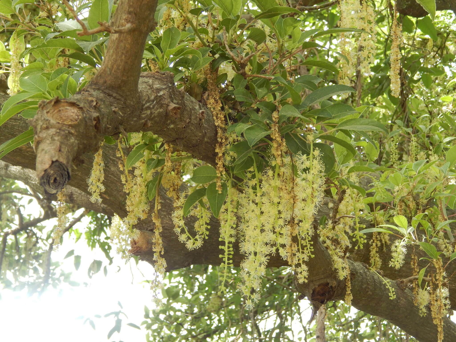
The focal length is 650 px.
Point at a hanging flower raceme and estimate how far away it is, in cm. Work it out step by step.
Pixel: (395, 56)
Edge pixels: (395, 10), (395, 96)
Span in pixels = 96 - 10 = 86 px
Real span: about 18.5 cm
Depth = focal length * real span / span in pixels = 650 * 18.5 / 86 = 139.8 cm
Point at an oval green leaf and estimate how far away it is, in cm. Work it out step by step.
Pixel: (216, 197)
Edge pixels: (214, 216), (216, 183)
Span in pixels = sqrt((216 - 214)^2 + (216 - 183)^2) = 33 px
Real span: about 6.6 cm
Depth = focal length * real span / span in pixels = 650 * 6.6 / 33 = 130.0 cm
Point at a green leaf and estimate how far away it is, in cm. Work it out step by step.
Pixel: (56, 44)
Edge pixels: (22, 52), (78, 44)
Span in pixels = sqrt((78 - 22)^2 + (52 - 44)^2) = 57 px
Real span: about 10.5 cm
Depth = focal length * real span / span in pixels = 650 * 10.5 / 57 = 119.7 cm
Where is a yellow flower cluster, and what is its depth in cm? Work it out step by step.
Pixel: (278, 219)
Edge pixels: (245, 305), (303, 155)
Span in pixels = sqrt((303 - 245)^2 + (305 - 155)^2) = 161 px
Real span: about 30.3 cm
Depth = focal length * real span / span in pixels = 650 * 30.3 / 161 = 122.3 cm
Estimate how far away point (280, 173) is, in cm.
120.4
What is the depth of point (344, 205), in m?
1.551
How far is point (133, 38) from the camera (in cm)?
104.6
